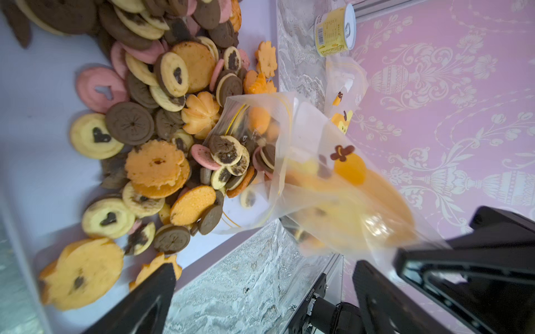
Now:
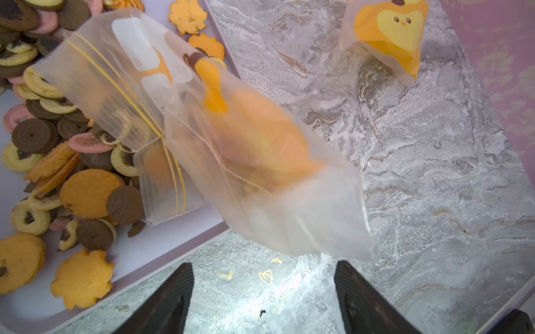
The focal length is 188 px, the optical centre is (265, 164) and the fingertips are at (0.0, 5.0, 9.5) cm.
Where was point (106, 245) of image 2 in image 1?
[179, 249]
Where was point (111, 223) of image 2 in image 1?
[190, 231]
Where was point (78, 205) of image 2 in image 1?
[180, 214]
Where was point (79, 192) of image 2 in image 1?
[188, 203]
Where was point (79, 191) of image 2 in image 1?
[188, 202]
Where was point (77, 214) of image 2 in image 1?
[174, 221]
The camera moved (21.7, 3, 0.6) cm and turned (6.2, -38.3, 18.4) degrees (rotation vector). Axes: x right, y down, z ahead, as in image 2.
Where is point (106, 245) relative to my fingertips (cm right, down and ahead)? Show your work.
Same point in image 1: (179, 249)
Lens distortion: small
Corrected for the turn = (179, 249) rotated by (-6.2, 38.3, -18.4) degrees = (344, 276)
Disparity in x = 344 - 106 = 238 px
Pixels from centre = 344 - 265 = 79 px
Depth = (focal length * move right - pixels from centre * move ahead) / disparity = (188 * 21.7 - 79 * 0.6) / 238 = (4079.6 - 47.4) / 238 = 4032.2 / 238 = 16.9 cm
Right of the camera: about -14.3 cm
Down from the camera: about 6.9 cm
From the fingertips = (right, down, depth) - fingertips = (-14.3, 6.9, 16.9) - (0.0, 5.0, 9.5) = (-14.3, 1.9, 7.4) cm
Between the fingers? no
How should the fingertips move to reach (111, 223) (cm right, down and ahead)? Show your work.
Same point in image 1: (190, 231)
Lens distortion: small
Corrected for the turn = (190, 231) rotated by (-6.2, 38.3, -18.4) degrees = (349, 256)
Disparity in x = 349 - 111 = 238 px
Pixels from centre = 349 - 265 = 84 px
Depth = (focal length * move right - pixels from centre * move ahead) / disparity = (188 * 21.7 - 84 * 0.6) / 238 = (4079.6 - 50.4) / 238 = 4029.2 / 238 = 16.9 cm
Right of the camera: about -13.9 cm
Down from the camera: about 5.0 cm
From the fingertips = (right, down, depth) - fingertips = (-13.9, 5.0, 16.9) - (0.0, 5.0, 9.5) = (-13.9, 0.0, 7.4) cm
Between the fingers? no
